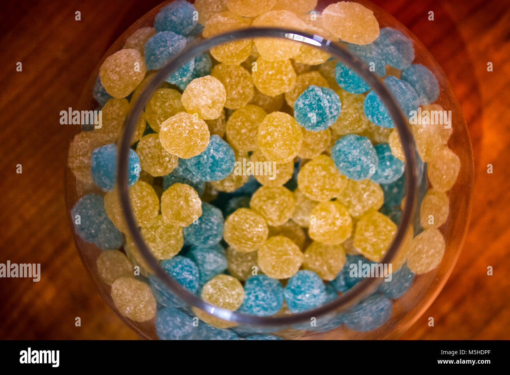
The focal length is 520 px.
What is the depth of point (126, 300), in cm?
16.5
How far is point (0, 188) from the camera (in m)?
0.20
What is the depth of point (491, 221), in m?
0.20
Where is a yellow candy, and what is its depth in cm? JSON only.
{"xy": [184, 135], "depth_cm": 16.3}
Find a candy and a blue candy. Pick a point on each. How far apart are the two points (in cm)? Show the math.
Candy: at (212, 161), depth ≈ 17.0 cm
Blue candy: at (399, 96), depth ≈ 16.0 cm
Offset in the image plane ≈ 6.1 cm
Depth offset = 17.0 − 16.0 = 1.0 cm
Distance = √(offset in the image plane² + depth offset²) = √(6.1² + 1.0²) = 6.2 cm
